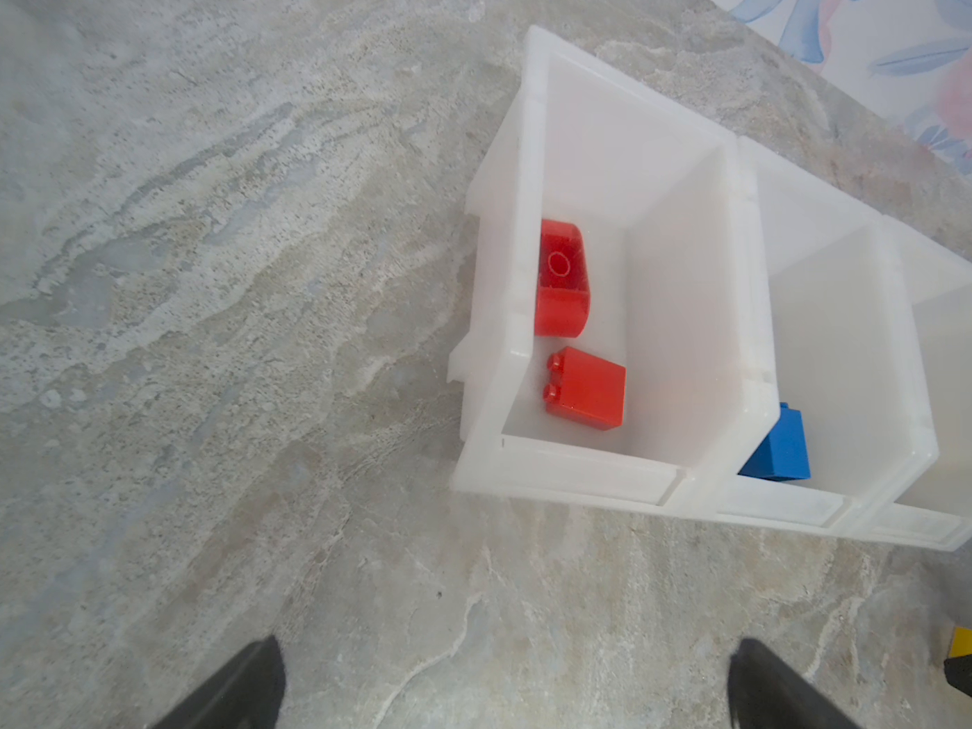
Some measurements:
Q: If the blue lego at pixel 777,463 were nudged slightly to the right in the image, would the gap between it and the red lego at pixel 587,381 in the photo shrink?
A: No.
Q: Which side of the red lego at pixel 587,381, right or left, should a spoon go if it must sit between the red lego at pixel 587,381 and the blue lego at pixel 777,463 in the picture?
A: Right.
